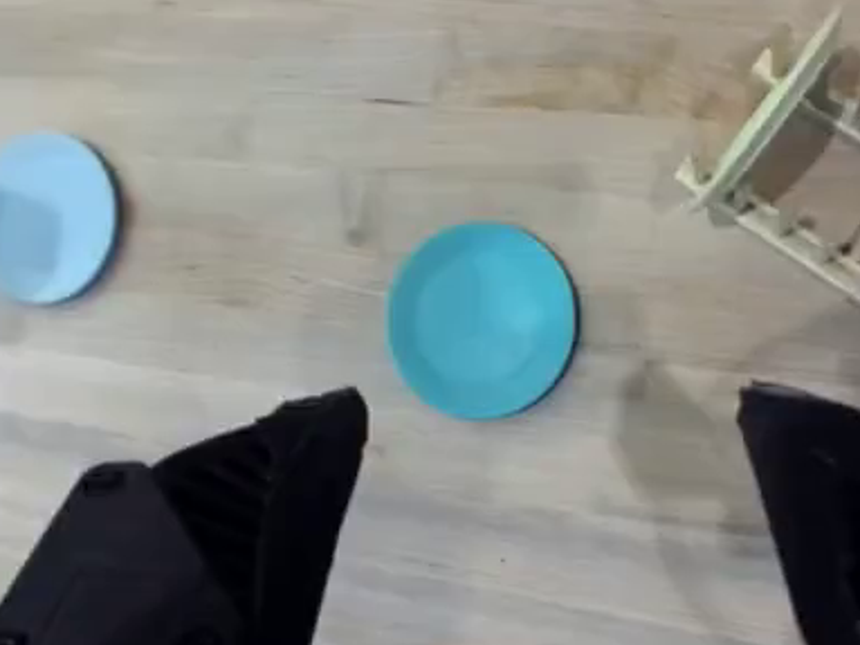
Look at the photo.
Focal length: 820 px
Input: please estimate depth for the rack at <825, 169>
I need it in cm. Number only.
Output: 44.0
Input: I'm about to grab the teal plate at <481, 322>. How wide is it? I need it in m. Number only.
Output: 0.116
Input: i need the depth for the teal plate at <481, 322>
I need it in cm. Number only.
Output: 48.0
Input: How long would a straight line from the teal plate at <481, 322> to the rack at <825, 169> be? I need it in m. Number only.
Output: 0.207
